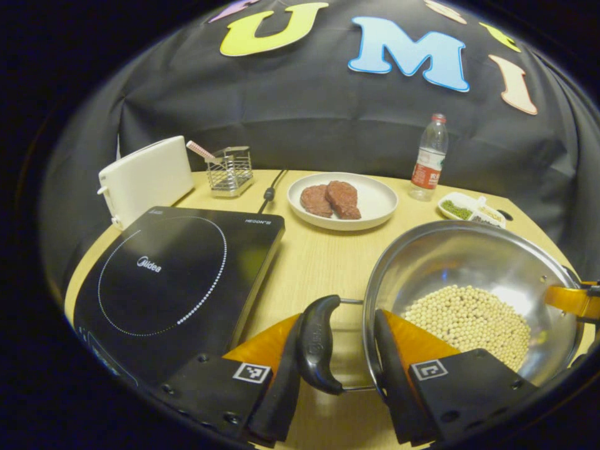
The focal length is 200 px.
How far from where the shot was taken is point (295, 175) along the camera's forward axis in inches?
21.29

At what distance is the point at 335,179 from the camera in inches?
17.95

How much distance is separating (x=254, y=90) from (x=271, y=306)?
0.593m

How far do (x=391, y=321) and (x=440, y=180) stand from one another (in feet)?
1.828

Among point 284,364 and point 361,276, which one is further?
point 361,276

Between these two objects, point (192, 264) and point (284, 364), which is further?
point (192, 264)

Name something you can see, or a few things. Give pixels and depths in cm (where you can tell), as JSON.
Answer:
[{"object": "induction cooktop", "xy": [167, 280]}, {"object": "pot", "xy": [468, 269], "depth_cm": 18.3}]

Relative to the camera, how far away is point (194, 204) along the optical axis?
0.444 meters

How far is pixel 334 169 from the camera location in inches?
21.73

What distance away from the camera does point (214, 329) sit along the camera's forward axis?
0.137m

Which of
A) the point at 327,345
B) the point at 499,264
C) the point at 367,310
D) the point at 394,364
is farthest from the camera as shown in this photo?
the point at 499,264

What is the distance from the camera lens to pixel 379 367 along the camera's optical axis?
0.244ft

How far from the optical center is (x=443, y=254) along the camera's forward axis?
0.187 meters

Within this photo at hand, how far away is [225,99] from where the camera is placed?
459 millimetres

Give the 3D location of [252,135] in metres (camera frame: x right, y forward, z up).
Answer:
(-0.151, 0.527, 0.297)

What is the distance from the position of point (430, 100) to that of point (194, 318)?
0.685 metres

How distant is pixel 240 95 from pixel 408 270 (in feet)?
2.063

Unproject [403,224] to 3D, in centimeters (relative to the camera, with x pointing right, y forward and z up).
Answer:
(18.8, 32.9, 0.1)
